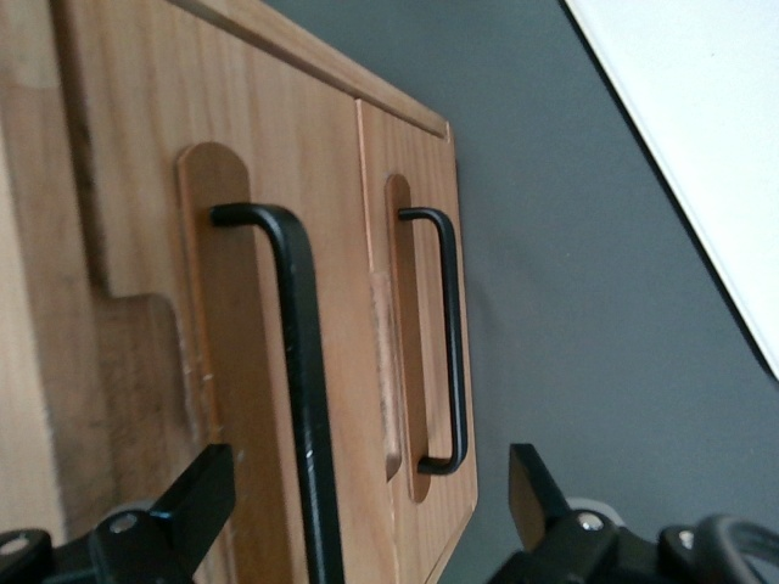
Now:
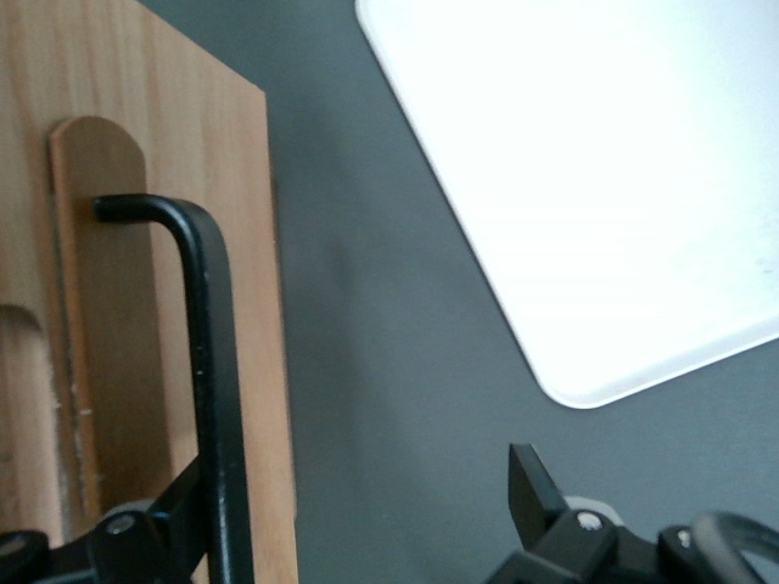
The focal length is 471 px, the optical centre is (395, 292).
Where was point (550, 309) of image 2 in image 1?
out of view
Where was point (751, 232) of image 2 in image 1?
out of view
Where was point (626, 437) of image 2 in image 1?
out of view
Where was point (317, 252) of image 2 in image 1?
[504, 232]
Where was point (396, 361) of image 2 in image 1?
[592, 346]
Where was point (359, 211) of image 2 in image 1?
[552, 187]
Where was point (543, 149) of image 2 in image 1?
out of view
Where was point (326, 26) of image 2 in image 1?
out of view
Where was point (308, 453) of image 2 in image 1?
[493, 437]
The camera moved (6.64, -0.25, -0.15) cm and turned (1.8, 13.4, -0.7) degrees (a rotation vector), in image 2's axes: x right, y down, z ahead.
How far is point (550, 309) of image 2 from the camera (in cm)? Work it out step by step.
Match in image 1: out of view, so can't triangulate
Depth ≈ 37.1 cm
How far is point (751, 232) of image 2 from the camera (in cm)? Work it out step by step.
Match in image 1: out of view, so can't triangulate
Depth ≈ 33.7 cm
